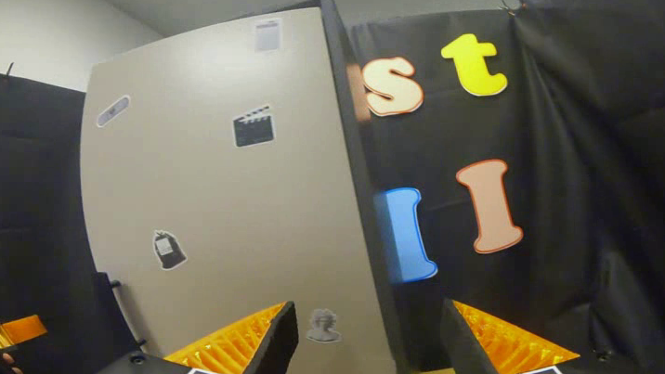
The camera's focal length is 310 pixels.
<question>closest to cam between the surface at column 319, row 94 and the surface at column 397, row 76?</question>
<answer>surface at column 319, row 94</answer>
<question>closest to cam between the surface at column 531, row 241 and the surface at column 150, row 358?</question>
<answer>surface at column 150, row 358</answer>
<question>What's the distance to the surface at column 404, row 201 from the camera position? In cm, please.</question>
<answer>74.3</answer>
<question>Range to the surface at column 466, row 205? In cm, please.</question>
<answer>72.8</answer>
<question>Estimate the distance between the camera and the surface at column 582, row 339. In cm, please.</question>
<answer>51.1</answer>
